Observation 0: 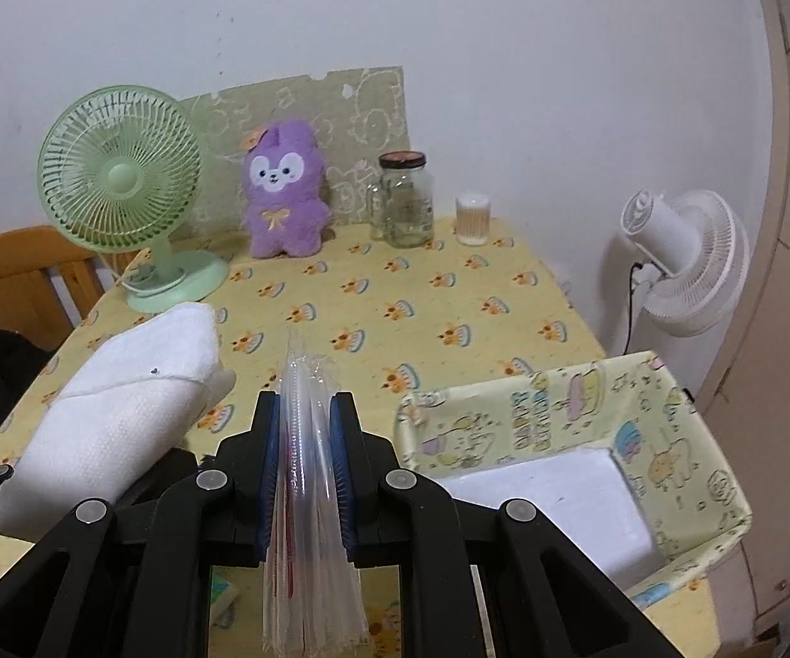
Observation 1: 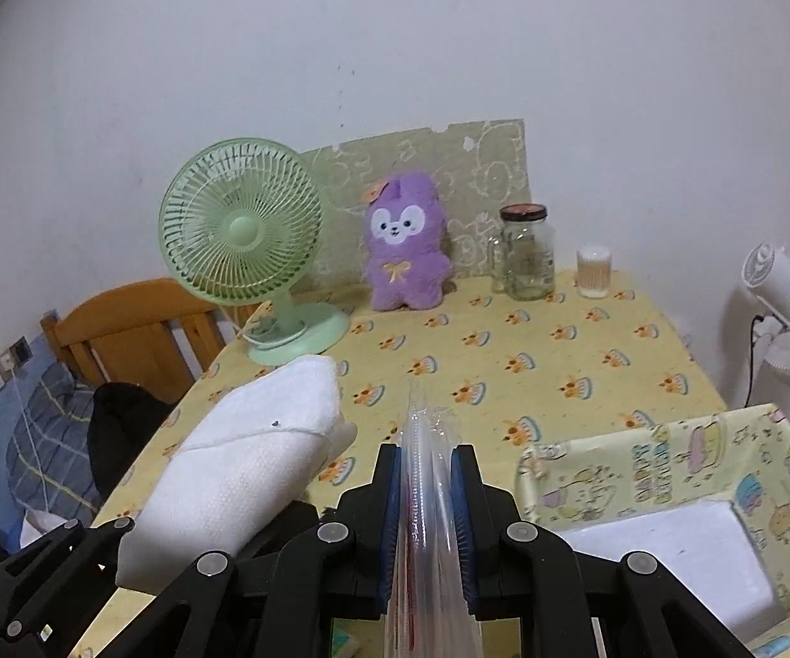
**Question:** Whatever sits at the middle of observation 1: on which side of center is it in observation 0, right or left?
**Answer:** Left.

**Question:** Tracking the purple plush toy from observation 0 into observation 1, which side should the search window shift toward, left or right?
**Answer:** Right.

